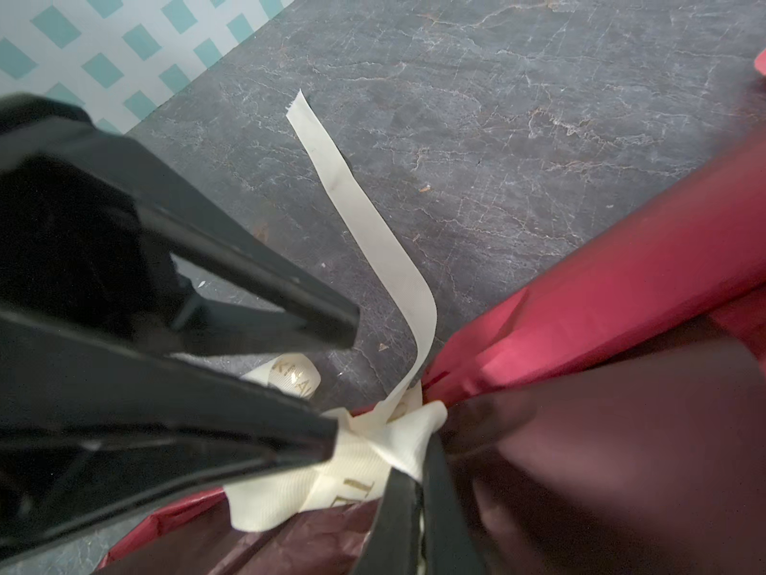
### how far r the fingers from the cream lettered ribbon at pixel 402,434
Estimated at 1.0 centimetres.

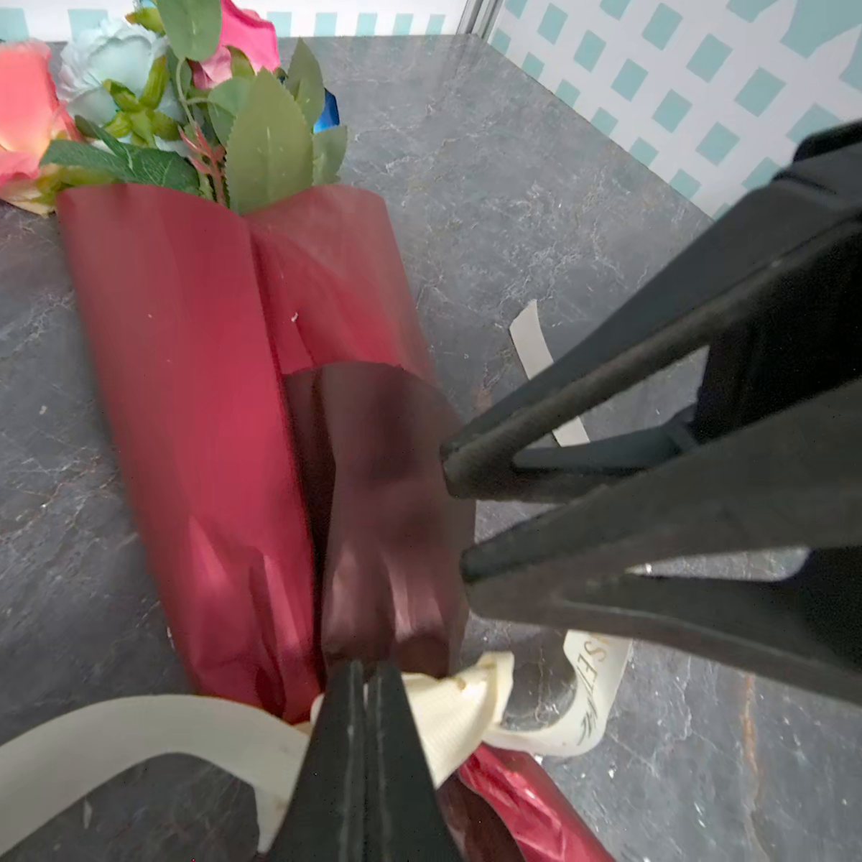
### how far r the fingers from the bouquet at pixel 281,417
Estimated at 8.1 centimetres.

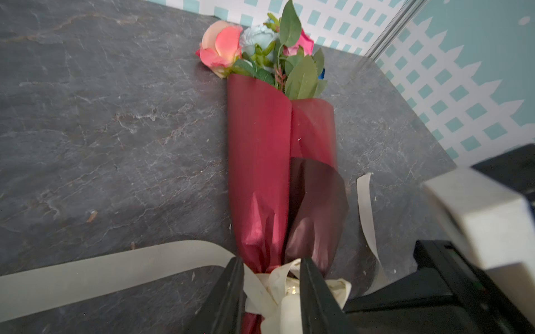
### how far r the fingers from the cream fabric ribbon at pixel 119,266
Estimated at 12.9 centimetres.

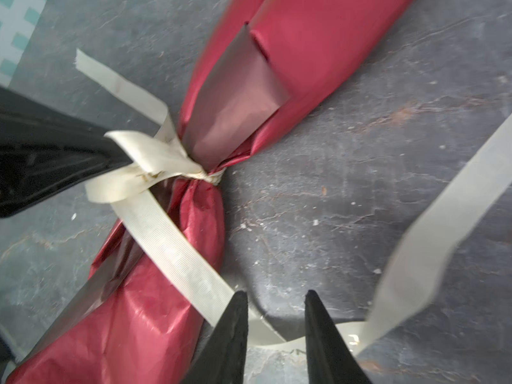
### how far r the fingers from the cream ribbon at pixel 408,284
Estimated at 10.4 centimetres.

